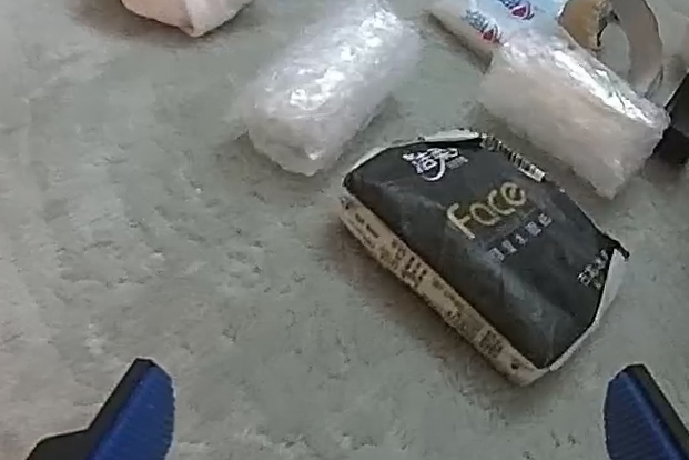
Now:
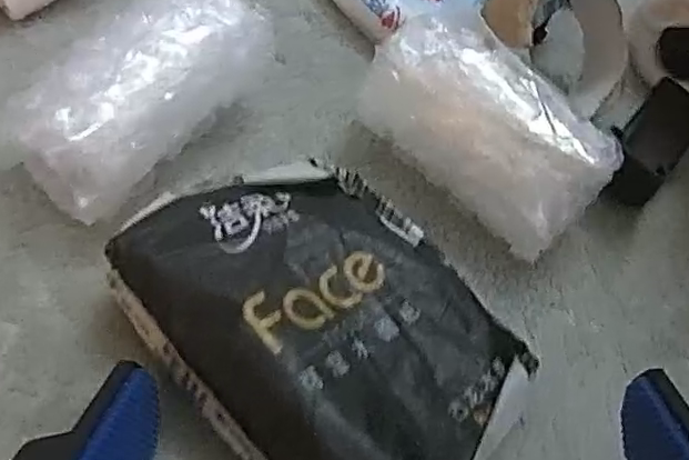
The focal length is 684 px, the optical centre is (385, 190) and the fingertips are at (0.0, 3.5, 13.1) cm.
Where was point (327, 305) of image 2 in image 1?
[495, 213]
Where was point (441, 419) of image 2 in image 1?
[574, 283]
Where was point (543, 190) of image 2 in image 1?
[617, 145]
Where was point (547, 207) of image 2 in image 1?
[620, 157]
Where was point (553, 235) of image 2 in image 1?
[624, 178]
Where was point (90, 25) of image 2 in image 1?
[273, 37]
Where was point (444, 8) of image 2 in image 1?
[534, 23]
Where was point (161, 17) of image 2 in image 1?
[349, 28]
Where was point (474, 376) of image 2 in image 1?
[590, 259]
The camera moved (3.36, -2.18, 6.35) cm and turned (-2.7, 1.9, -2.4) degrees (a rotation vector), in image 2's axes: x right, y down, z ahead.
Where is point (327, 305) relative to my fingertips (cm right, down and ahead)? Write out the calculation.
In image 1: (495, 213)
Lens distortion: small
Without the rotation = (495, 213) rotated by (2.7, -1.9, 2.4) degrees = (471, 185)
Shift in x = 471 - 327 = 144 px
Pixels from centre = 471 - 385 = 86 px
Depth = (focal length * move right - pixels from centre * move ahead) / shift = (684 * 3.36 - 86 * 6.35) / 144 = (2298.24 - 546.1) / 144 = 1752.14 / 144 = 12.2 cm
Right of the camera = (x - centre x) * depth / focal length = (327 - 385) * 12.2 / 684 = -1.0 cm
Down from the camera = (y - centre y) * depth / focal length = (305 - 190) * 12.2 / 684 = 2.1 cm
From the fingertips = (right, down, depth) - fingertips = (-1.0, 2.1, 12.2) - (0.0, 3.5, 13.1) = (-1.0, -1.4, -0.9) cm
Between the fingers? maybe
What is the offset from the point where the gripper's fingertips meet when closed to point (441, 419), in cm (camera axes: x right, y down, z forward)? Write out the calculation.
In image 1: (574, 283)
Lens distortion: small
Without the rotation = (574, 283) rotated by (2.7, -1.9, 2.4) degrees = (546, 257)
Shift in y = 257 - 419 = -162 px
Pixels from centre = 257 - 190 = 67 px
Depth = (focal length * move down - pixels from centre * move ahead) / shift = (684 * (-2.18) - 67 * 6.35) / (-162) = (-1491.12 - 425.45) / (-162) = -1916.57 / (-162) = 11.8 cm
Right of the camera = (x - centre x) * depth / focal length = (441 - 385) * 11.8 / 684 = 1.0 cm
Down from the camera = (y - centre y) * depth / focal length = (419 - 190) * 11.8 / 684 = 4.0 cm
From the fingertips = (right, down, depth) - fingertips = (1.0, 4.0, 11.8) - (0.0, 3.5, 13.1) = (1.0, 0.5, -1.3) cm
Between the fingers? yes
